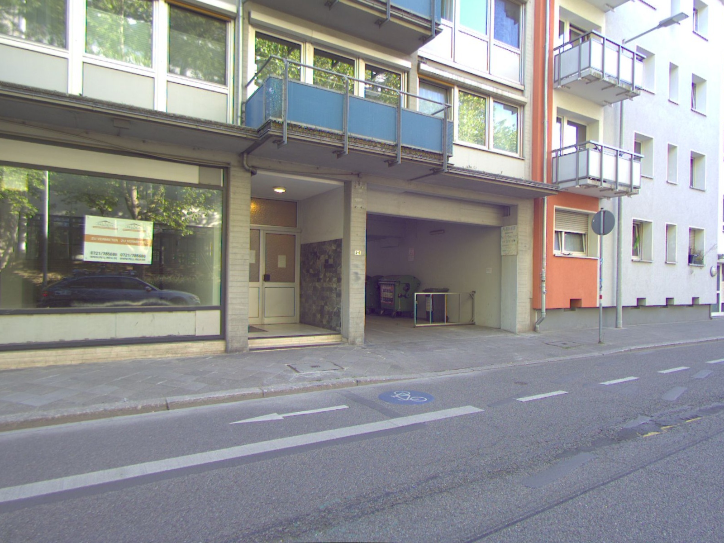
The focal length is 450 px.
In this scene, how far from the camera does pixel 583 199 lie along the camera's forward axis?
44.6 feet

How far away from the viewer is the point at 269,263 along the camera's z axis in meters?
11.1

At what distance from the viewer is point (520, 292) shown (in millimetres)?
12341

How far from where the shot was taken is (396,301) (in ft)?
50.1

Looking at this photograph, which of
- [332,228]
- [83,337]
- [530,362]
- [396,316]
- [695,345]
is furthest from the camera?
[396,316]

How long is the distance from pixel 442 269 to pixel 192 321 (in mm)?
9086

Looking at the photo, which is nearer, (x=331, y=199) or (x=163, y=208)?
(x=331, y=199)

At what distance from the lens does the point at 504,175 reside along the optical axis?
35.1ft

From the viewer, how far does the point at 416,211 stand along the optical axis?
11099 mm

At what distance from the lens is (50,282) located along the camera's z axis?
18086 mm

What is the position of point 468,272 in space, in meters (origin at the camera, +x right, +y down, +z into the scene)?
(3.28, 0.03, 13.89)

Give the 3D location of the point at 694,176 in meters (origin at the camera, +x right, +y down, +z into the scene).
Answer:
(12.87, -3.52, 17.70)

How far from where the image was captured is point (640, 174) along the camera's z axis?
15.3 metres

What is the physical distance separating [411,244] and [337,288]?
7081 mm

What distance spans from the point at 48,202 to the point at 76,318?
26.0ft

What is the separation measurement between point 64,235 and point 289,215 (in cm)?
1256

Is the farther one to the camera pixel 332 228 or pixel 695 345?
pixel 695 345

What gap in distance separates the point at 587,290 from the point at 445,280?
13.9 ft

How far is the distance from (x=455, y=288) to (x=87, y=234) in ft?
34.2

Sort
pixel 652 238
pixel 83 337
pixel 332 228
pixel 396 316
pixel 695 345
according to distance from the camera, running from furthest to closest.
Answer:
pixel 652 238
pixel 396 316
pixel 695 345
pixel 332 228
pixel 83 337

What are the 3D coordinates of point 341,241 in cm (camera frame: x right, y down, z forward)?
(-45, -62, 962)

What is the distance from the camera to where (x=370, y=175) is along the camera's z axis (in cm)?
973

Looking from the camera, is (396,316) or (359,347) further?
(396,316)
